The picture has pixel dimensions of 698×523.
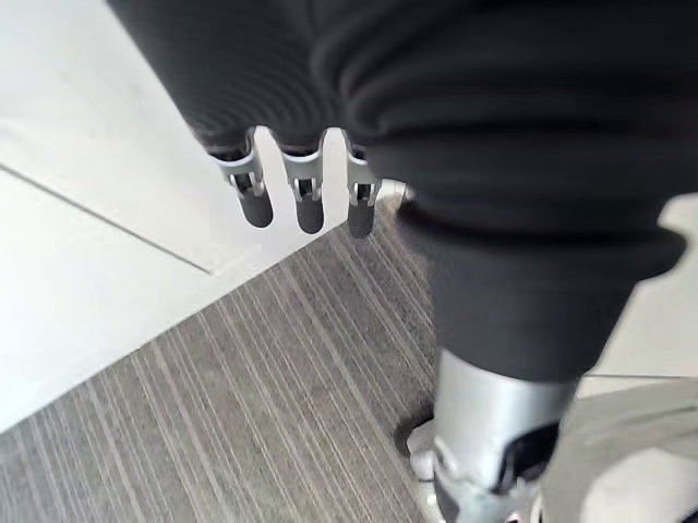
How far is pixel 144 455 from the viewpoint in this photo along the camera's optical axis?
0.649 meters

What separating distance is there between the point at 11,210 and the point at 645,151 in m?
0.528

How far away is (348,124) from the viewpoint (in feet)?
0.243

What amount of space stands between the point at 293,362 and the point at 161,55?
2.137 ft

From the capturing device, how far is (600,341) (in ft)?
0.320

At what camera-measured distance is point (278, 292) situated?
699 mm

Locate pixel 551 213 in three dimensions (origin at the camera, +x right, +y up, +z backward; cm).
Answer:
(4.3, 1.3, -7.5)

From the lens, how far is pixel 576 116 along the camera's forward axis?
2.58 inches

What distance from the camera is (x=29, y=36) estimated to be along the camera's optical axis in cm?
25.5

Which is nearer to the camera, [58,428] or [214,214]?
[214,214]

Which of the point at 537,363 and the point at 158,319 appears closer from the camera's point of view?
the point at 537,363

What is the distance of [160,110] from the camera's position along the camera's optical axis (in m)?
0.354

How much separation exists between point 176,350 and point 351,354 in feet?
1.221

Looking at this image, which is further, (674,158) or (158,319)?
(158,319)

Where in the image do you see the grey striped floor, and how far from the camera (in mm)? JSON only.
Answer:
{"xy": [219, 414], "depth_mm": 654}

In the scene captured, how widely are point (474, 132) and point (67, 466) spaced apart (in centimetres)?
96.4

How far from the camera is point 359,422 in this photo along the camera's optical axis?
626 millimetres

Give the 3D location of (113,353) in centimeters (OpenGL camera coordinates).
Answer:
(-51.0, -17.4, -67.8)
